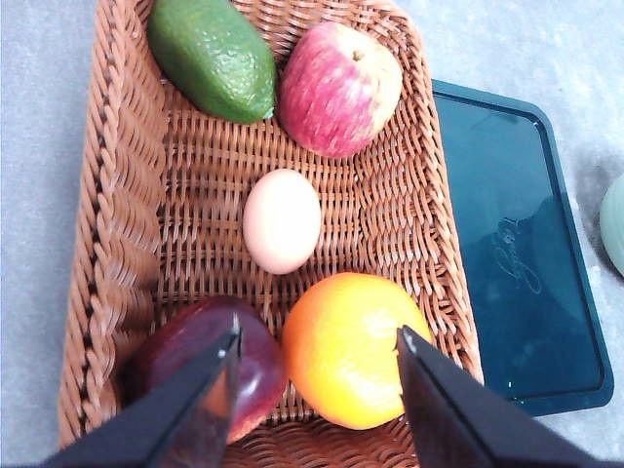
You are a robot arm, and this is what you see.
distance from camera to pixel 485,272? (Unit: inches) Tell me briefly.
Close to 14 in.

Need depth of pixel 18,48 from the camera. (Unit: inches) Tell me briefly.
10 in.

So how far away from us is pixel 291,243 in this picture? (Unit: inches) Tell me briefly.
Roughly 9 in.

Which is closest to the camera between pixel 274,284 and pixel 359,287? Tell me briefly.
Pixel 359,287 is in front.

depth from camera for pixel 352,218
(Unit: inches) Tell me briefly.
Approximately 12 in.

Q: distance between pixel 485,272 and pixel 18,48? (Unit: inches) Tell me briefly.
About 14 in.

